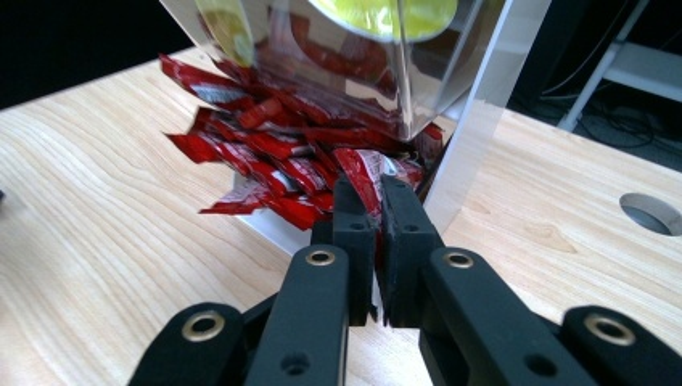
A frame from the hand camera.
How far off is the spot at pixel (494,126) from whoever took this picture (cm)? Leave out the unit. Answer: 22.6
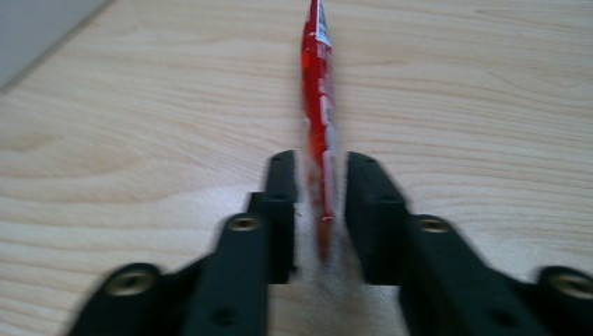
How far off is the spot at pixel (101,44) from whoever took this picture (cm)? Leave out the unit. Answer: 20.1
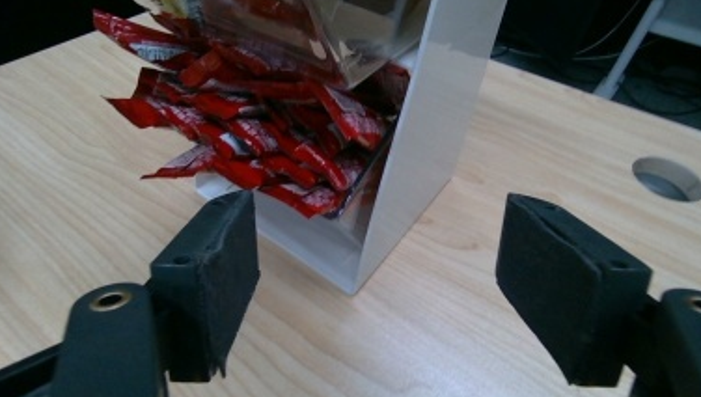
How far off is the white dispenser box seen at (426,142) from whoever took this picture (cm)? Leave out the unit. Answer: 20.8
